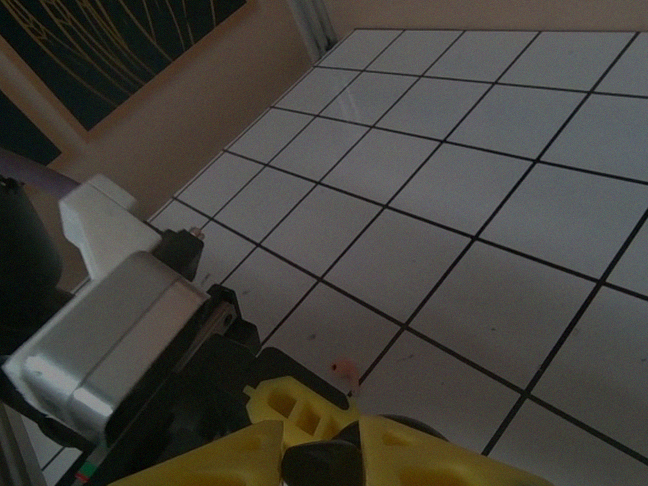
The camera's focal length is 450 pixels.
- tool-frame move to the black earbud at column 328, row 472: 0.1 inches right, 0.0 inches down, 0.3 inches back
